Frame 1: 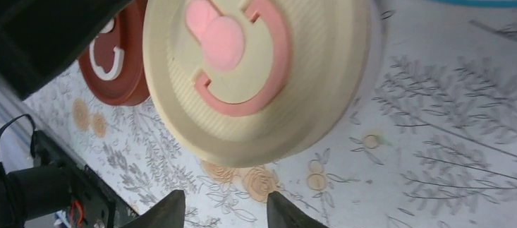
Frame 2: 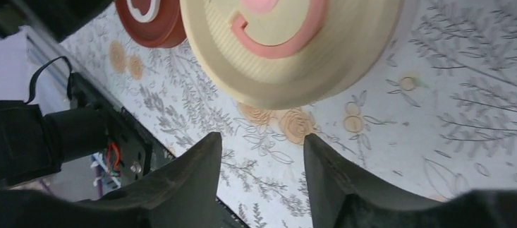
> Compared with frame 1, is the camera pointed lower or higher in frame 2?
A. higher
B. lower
B. lower
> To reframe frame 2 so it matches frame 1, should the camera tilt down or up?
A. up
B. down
A. up
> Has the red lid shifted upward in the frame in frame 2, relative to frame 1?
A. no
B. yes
B. yes
